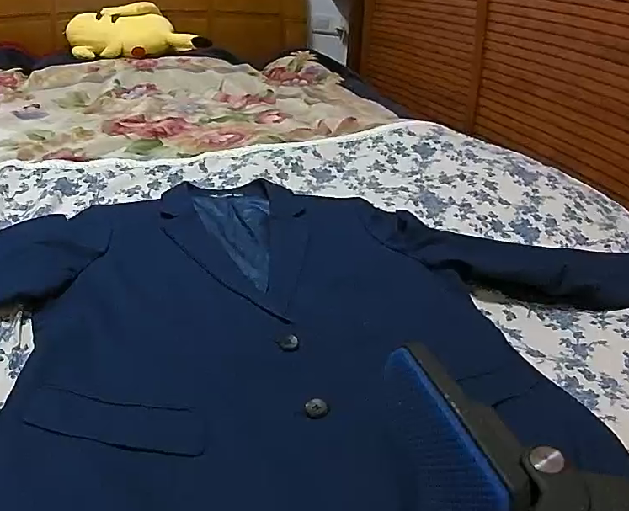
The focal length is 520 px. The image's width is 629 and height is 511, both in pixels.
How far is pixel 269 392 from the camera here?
0.378 metres

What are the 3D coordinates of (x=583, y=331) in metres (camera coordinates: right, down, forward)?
(0.298, 0.085, 0.507)

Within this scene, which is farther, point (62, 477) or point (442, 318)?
point (442, 318)

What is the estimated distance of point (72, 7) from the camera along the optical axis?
1536 mm

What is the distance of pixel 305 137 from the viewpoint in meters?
1.049

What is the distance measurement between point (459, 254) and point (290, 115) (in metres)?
0.712

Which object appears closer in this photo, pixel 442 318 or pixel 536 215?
pixel 442 318

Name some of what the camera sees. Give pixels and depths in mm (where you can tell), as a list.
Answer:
- navy blue suit jacket [181, 380]: 371 mm
- yellow plush toy [130, 31]: 1516 mm
- flowered quilt [147, 119]

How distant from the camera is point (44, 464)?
0.268 m

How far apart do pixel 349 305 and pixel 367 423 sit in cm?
16.3

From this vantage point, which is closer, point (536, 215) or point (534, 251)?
point (534, 251)

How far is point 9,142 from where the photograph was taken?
0.861 meters

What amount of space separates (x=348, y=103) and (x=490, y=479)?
4.440 ft

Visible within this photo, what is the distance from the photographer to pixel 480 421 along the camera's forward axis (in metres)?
0.092

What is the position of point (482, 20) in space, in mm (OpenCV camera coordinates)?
(442, -544, 1139)

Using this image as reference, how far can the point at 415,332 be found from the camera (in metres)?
0.476

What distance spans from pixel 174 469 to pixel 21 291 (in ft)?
0.807

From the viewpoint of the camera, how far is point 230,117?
1196 mm
